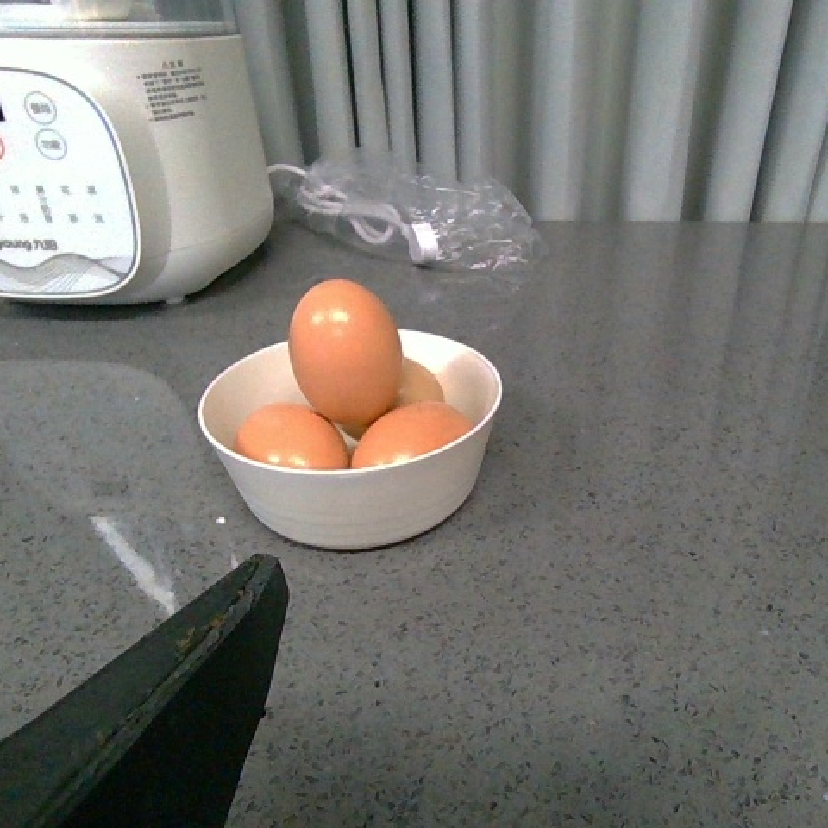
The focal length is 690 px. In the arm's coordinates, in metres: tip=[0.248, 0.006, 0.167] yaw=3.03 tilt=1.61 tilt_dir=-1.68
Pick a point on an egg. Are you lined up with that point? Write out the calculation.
Egg: pixel (345, 354)
Spot straight below the gripper: below the image
Offset right in the image ≈ -0.064 m
Offset up in the image ≈ 0.156 m
Image right, in the arm's axes = (cos(yaw), sin(yaw)) = (cos(3.03), sin(3.03)) = (-0.994, 0.111)
Image up, in the arm's axes = (-sin(yaw), cos(yaw)) = (-0.111, -0.994)
Move = offset right * image right + offset up * image up = -0.064 * (-0.994, 0.111) + 0.156 * (-0.111, -0.994) = (0.046, -0.162) m
Target = tip + move = (0.248, 0.006) + (0.046, -0.162) = (0.294, -0.156) m
Distance to move = sqrt(0.046^2 + (-0.162)^2) = 0.168 m
Lined up (within 0.02 m)? 0.168 >= 0.02, so no
